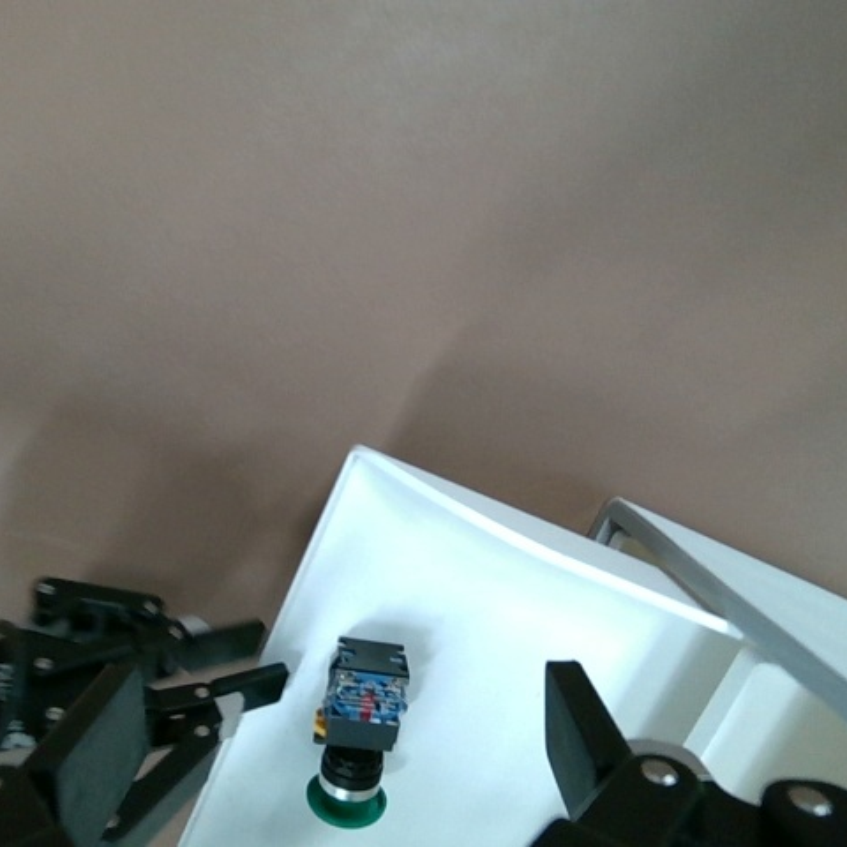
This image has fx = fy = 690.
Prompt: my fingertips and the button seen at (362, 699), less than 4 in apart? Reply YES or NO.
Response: NO.

